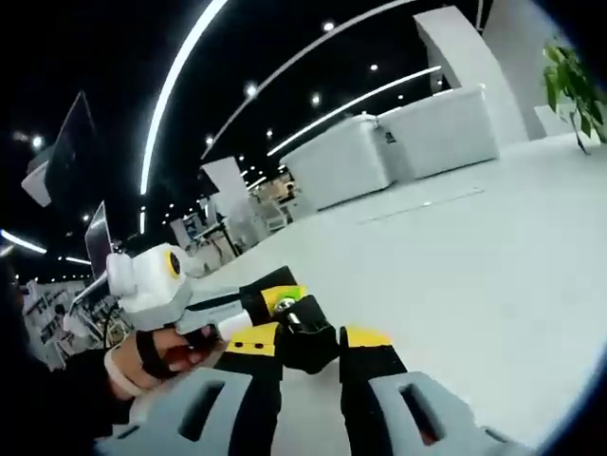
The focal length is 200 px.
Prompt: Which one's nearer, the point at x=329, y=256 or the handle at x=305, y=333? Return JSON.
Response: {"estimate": "handle at x=305, y=333"}

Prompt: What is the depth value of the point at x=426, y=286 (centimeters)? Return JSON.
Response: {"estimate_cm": 14.7}

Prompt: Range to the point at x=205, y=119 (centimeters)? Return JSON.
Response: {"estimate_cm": 283.3}

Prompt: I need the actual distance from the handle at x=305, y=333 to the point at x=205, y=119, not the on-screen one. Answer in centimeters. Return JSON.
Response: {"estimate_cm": 391.4}

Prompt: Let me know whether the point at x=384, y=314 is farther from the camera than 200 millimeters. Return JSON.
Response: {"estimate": false}

